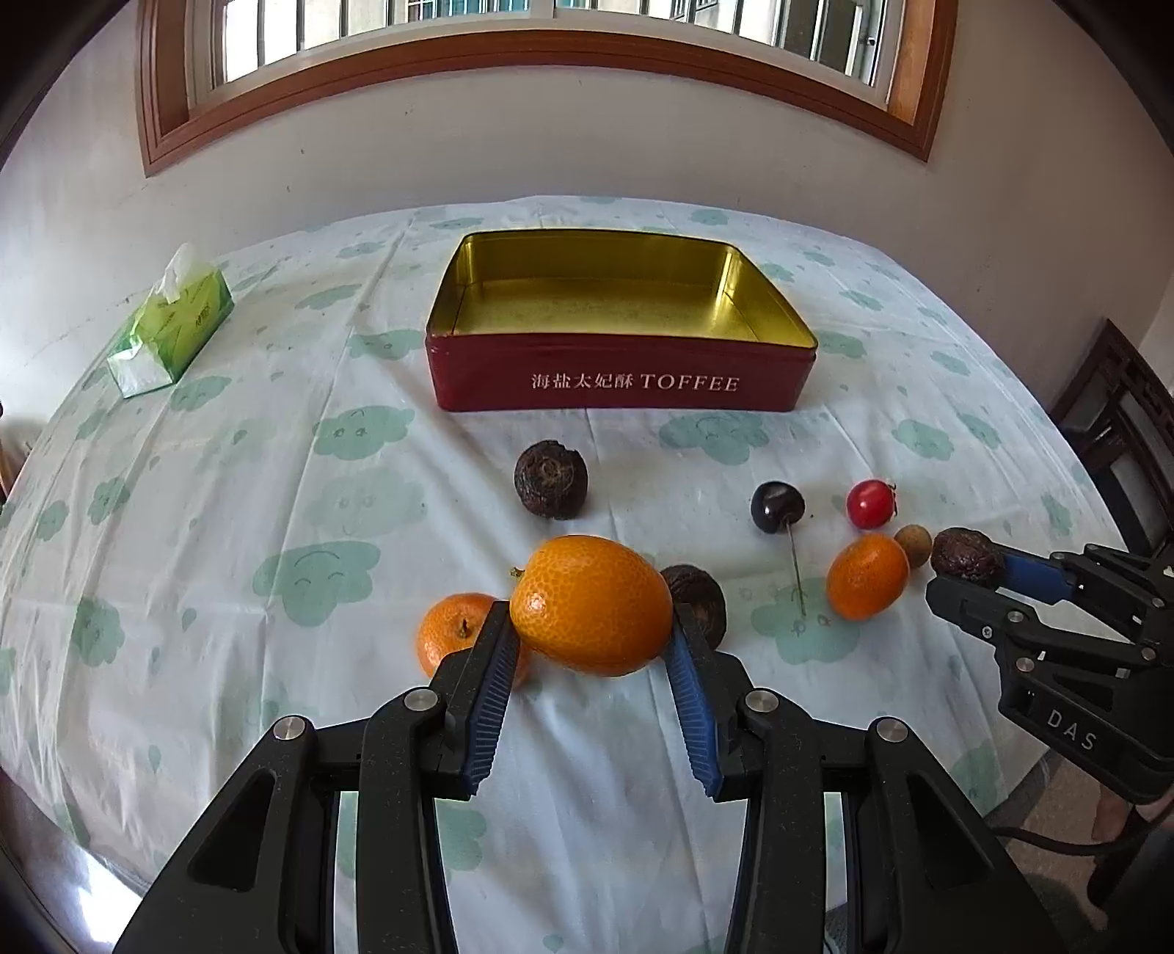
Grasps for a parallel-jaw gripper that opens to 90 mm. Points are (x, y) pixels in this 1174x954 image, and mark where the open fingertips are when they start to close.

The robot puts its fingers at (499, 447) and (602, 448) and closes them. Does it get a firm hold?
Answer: No

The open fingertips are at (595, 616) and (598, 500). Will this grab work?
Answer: No

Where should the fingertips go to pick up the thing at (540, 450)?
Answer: [[495, 490], [607, 490]]

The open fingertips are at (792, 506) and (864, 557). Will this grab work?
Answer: No

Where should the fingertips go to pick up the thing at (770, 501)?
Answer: [[732, 490], [810, 542]]

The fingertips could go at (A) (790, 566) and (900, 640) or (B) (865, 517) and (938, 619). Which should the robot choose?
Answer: A

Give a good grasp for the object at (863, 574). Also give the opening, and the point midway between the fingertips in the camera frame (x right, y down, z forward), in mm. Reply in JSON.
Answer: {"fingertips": [[816, 547], [886, 636]], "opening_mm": 57, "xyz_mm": [124, 45, 186]}

